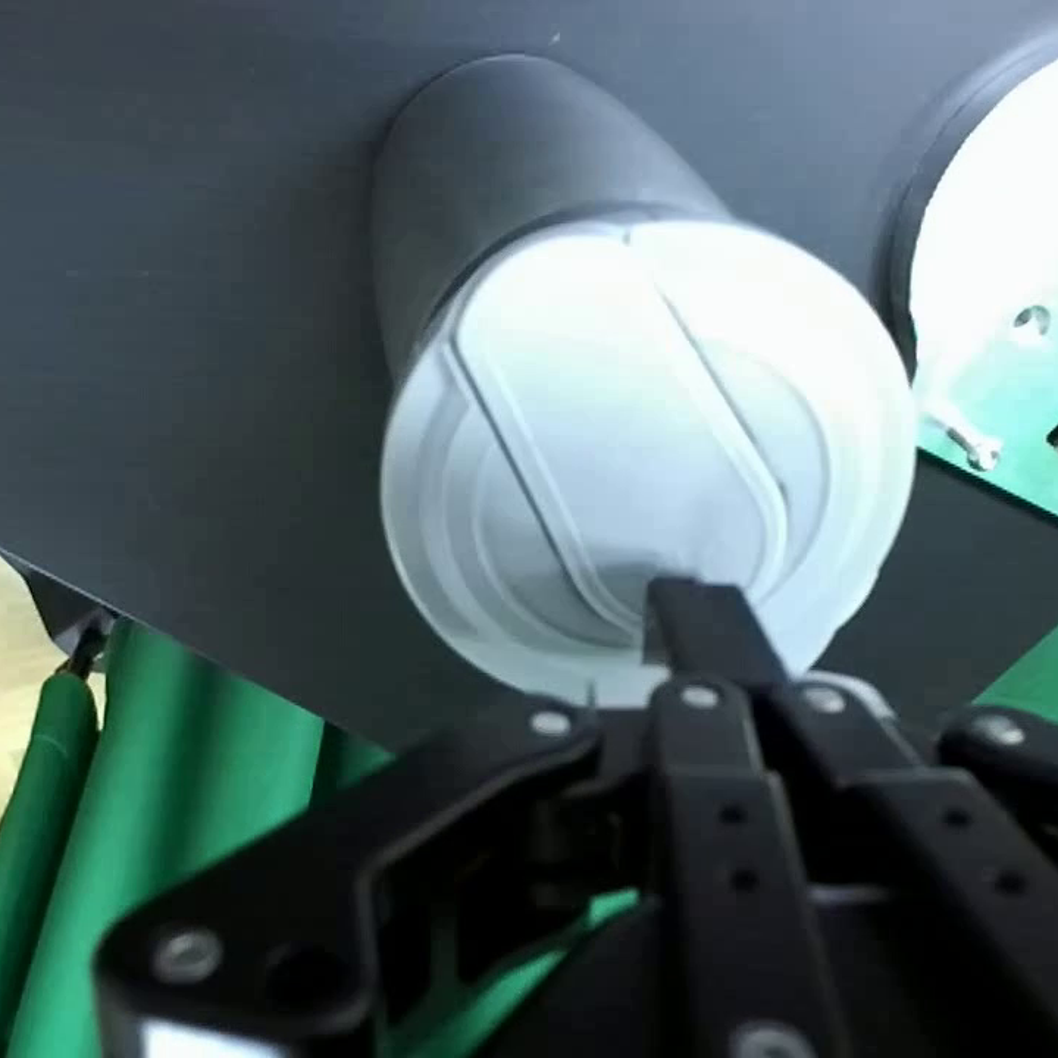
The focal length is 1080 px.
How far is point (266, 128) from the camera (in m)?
0.360
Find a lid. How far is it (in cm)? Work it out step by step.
Position in the image: (654, 413)
Edges: (384, 461), (913, 461)
Size in the image = 913 − 384 = 529 px
True size ≈ 8.6 cm
Distance from the camera = focal length × true size ÷ size in the image = 1080 × 8.6 ÷ 529 = 17.6 cm
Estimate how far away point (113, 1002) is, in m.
0.079
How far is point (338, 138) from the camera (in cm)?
36.4
